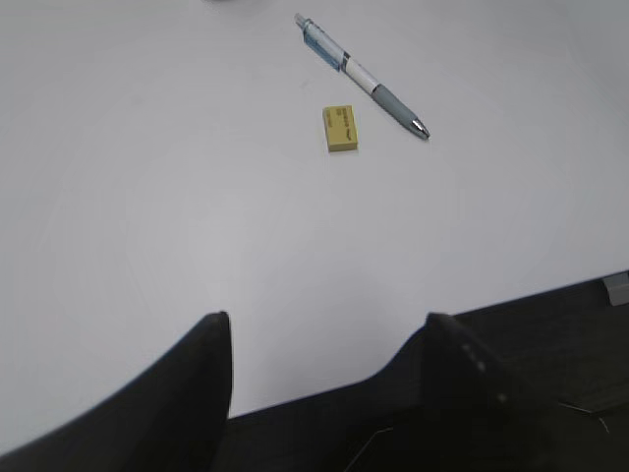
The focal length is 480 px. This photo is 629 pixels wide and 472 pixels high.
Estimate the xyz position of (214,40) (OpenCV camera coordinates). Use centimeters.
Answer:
(-8.0, -14.2, 38.9)

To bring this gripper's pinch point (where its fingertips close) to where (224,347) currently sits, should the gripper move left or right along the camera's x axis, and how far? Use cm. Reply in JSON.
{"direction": "left", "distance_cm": 2.3}

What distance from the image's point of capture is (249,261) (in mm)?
325

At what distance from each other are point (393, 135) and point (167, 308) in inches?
8.00

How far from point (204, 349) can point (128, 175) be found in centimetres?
27.6

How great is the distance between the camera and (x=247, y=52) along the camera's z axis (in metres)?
0.386

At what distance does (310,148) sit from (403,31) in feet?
0.442

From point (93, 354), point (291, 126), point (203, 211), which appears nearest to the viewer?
point (93, 354)

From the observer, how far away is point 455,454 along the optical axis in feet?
0.313

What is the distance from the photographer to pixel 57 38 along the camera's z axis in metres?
0.382

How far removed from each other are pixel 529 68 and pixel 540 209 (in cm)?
12.4

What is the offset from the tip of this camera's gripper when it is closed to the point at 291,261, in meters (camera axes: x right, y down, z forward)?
(-0.018, -0.003, 0.206)

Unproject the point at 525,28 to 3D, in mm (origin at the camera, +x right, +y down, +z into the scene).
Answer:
(176, -159, 408)

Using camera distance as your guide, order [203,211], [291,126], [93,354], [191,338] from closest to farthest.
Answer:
[191,338]
[93,354]
[203,211]
[291,126]

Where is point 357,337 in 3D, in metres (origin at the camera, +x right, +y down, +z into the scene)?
(0.027, 0.077, 0.311)

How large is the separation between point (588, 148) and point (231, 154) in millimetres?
268

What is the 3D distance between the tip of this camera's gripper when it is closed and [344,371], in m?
0.194

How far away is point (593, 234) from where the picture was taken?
344 millimetres

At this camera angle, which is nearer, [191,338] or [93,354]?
[191,338]

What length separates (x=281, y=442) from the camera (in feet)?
3.233

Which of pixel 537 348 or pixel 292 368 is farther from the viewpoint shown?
pixel 537 348

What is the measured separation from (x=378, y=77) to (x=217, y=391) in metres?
0.325

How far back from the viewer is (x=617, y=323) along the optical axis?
112.9cm

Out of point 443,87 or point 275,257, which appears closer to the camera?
point 275,257

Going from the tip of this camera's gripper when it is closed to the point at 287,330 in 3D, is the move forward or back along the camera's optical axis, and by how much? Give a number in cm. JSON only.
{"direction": "forward", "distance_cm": 19.0}

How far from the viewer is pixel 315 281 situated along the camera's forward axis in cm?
32.3

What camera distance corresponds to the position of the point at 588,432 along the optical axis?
71 mm
